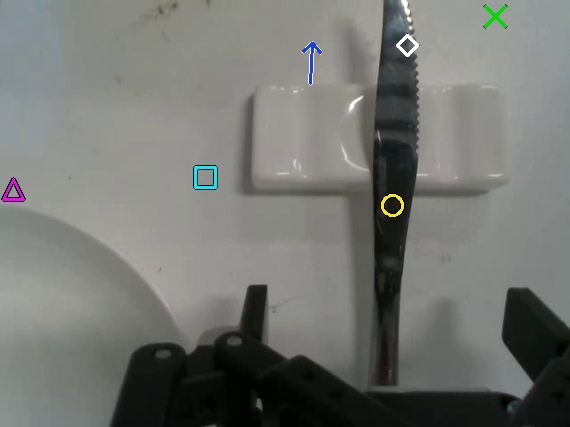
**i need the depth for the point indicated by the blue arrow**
0.238 m

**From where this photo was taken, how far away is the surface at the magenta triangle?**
0.232 m

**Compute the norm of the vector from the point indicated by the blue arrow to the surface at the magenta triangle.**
0.144 m

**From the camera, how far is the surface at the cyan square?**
0.235 m

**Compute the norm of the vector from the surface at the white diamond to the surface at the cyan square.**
0.101 m

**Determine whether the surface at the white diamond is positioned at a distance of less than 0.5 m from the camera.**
Yes

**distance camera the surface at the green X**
0.240 m

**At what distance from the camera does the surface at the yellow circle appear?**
0.225 m

